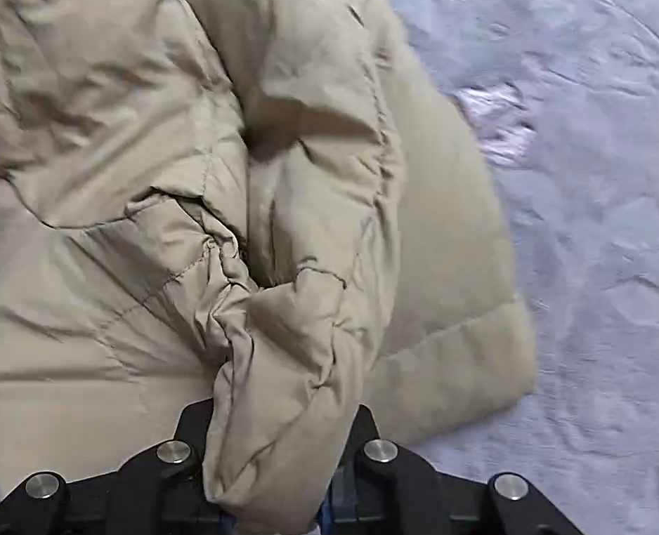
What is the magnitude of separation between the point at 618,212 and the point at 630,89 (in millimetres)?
61

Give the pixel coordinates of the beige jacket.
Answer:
(173, 174)

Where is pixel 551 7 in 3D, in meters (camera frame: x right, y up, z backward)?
(0.118, 0.130, -0.171)

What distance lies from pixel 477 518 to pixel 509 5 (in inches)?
8.78

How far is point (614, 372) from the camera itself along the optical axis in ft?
0.458

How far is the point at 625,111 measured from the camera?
0.505 ft

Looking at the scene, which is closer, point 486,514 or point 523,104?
point 486,514

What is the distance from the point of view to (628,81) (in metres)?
0.153

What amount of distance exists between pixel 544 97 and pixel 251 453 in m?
0.189

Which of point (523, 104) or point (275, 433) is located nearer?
point (275, 433)

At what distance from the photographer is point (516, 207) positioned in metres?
0.174

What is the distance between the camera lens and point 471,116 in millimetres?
187

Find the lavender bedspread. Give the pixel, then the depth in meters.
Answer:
(636, 132), 0.151 meters

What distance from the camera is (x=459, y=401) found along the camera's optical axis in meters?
0.136

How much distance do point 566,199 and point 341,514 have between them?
0.157 meters

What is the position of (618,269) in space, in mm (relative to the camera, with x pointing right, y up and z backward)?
(118, -1, -148)

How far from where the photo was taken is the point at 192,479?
6.8 cm

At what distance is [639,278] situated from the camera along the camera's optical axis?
0.143 m
